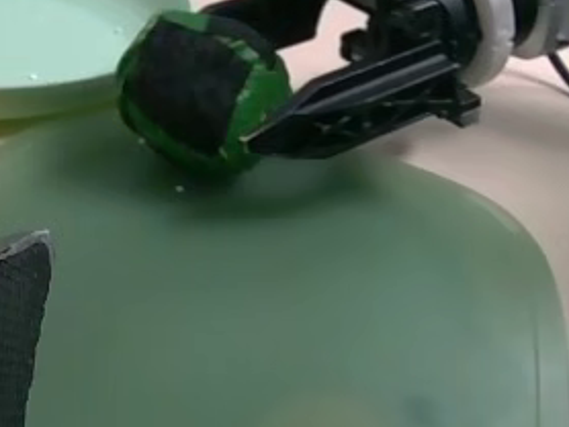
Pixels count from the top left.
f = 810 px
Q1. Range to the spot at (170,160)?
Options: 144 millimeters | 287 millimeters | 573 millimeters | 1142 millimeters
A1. 287 millimeters

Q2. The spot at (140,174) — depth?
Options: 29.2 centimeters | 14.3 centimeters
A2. 29.2 centimeters

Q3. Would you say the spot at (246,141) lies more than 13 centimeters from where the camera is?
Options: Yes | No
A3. Yes

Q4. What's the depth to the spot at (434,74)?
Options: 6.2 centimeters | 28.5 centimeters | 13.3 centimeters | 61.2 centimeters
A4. 28.5 centimeters

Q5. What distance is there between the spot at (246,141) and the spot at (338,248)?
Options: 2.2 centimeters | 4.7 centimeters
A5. 4.7 centimeters

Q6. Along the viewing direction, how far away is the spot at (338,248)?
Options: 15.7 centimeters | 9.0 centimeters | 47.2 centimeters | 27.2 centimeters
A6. 27.2 centimeters

